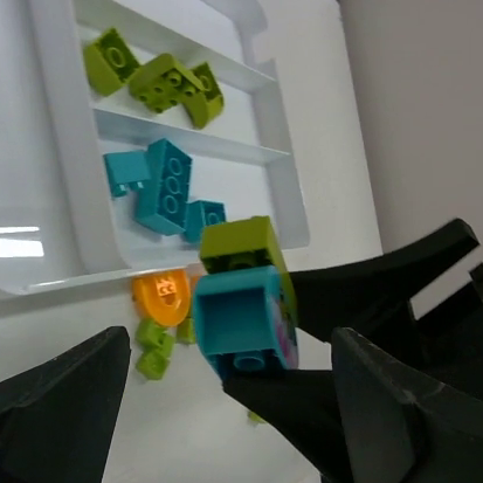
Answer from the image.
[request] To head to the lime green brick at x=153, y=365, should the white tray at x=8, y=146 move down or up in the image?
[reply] down
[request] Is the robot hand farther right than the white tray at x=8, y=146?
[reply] yes
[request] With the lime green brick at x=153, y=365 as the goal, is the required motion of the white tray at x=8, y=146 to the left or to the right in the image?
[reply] right
